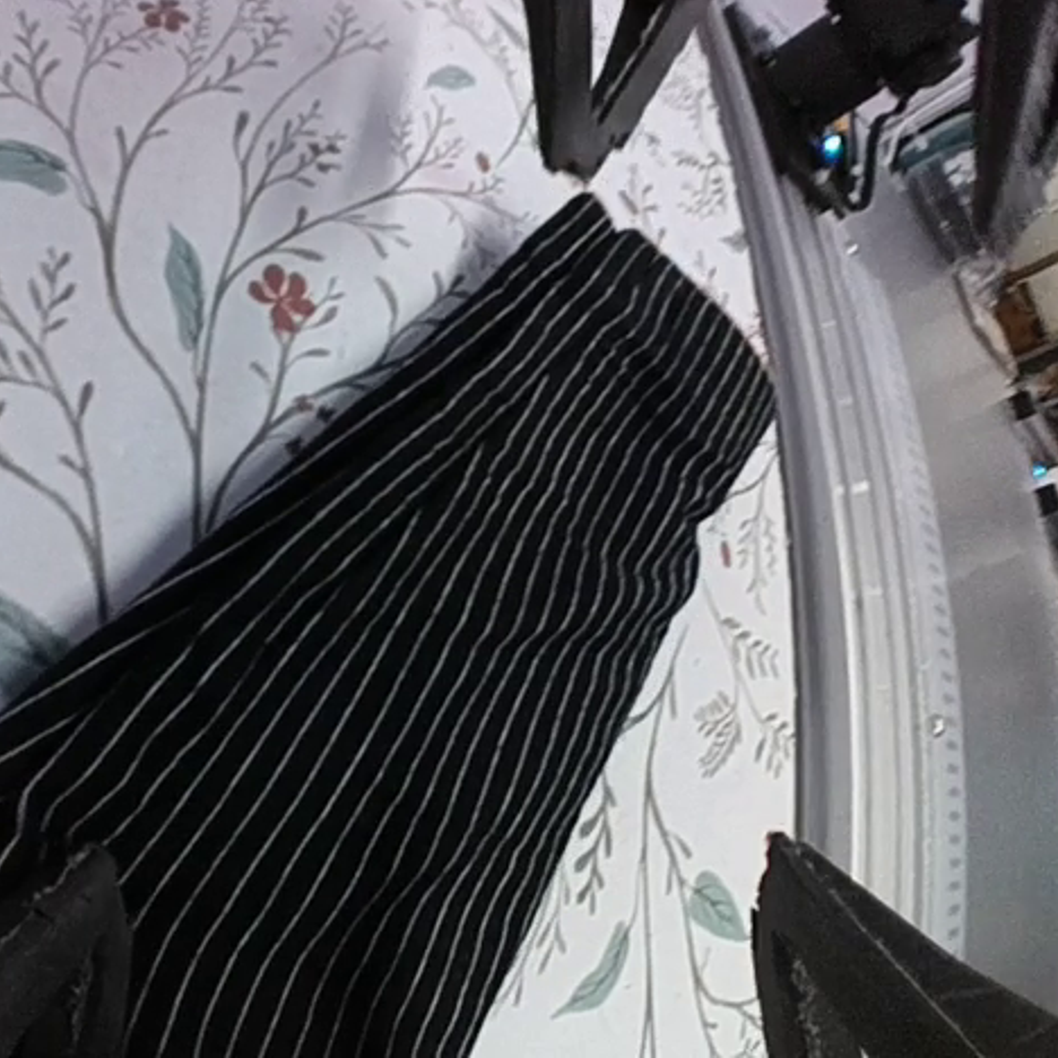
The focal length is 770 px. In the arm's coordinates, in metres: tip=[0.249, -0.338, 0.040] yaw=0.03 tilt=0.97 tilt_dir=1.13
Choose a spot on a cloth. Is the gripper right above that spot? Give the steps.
Cloth: at (333, 747)
Going straight down, the gripper lands at: (351, 876)
Offset right in the image ≈ -0.004 m
Offset up in the image ≈ 0.021 m
Image right, in the arm's axes = (cos(yaw), sin(yaw)) = (cos(0.03), sin(0.03)) = (1.000, 0.030)
Image up, in the arm's axes = (-sin(yaw), cos(yaw)) = (-0.030, 1.000)
Move = offset right × image right + offset up × image up = -0.004 × (1.000, 0.030) + 0.021 × (-0.030, 1.000) = (-0.005, 0.021) m
New position = tip + move = (0.249, -0.338) + (-0.005, 0.021) = (0.244, -0.317) m
Distance to move = √((-0.005)² + 0.021²) = 0.022 m
Lined up (within 0.02 m)? 0.022 ≥ 0.02, so no
